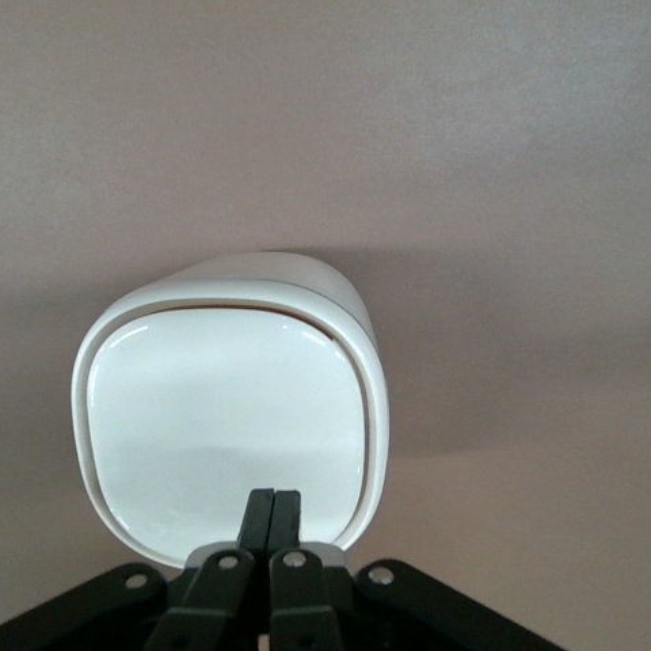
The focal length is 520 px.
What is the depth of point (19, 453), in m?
0.375
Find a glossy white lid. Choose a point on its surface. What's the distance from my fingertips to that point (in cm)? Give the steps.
Where the fingertips would meet: pixel (279, 506), depth ≈ 15.5 cm
Glossy white lid: pixel (223, 385), depth ≈ 20.0 cm
Forward = object depth − fingertip depth = 20.0 − 15.5 = 4.5 cm
Right of the fingertips ≈ -2.4 cm
Down from the fingertips ≈ -3.1 cm
Distance = √(forward² + right² + down²) = √(4.5² + (-2.4)² + (-3.1)²) = 6.0 cm
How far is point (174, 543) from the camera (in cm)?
22.3
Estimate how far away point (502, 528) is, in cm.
36.2
